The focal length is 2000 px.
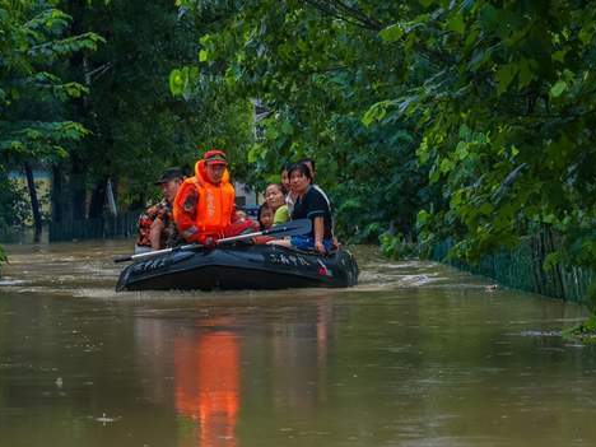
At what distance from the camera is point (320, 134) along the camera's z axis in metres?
24.3

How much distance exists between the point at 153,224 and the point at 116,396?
15648 millimetres

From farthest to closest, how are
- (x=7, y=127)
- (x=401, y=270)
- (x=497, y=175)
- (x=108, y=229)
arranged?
(x=108, y=229) → (x=7, y=127) → (x=401, y=270) → (x=497, y=175)

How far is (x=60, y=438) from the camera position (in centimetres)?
1144

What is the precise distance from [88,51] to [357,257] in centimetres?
1875

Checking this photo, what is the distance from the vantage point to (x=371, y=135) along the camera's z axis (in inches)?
1729

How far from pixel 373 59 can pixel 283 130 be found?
244 cm

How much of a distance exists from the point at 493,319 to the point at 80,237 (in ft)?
142

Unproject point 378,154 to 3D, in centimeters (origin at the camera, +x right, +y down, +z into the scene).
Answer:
(182, -155, 4507)

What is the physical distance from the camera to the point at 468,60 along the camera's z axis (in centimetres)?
1520

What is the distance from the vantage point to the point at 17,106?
178 feet

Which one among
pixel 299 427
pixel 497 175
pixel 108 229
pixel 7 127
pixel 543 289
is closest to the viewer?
pixel 299 427

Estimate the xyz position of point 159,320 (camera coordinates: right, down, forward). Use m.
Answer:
(-1.52, 1.06, 21.93)

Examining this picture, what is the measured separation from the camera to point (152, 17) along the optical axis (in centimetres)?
5776

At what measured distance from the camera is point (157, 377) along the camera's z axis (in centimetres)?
1503

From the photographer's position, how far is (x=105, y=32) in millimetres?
58890

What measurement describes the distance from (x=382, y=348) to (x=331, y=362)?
5.05 ft

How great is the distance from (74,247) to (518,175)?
41.7 metres

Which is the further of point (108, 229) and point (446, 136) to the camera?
point (108, 229)

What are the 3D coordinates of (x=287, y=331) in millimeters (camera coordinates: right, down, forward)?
(-108, 1082, 19978)

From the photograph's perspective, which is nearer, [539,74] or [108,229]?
[539,74]

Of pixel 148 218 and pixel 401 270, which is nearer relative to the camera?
pixel 148 218

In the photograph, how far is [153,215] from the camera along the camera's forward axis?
97.0 ft
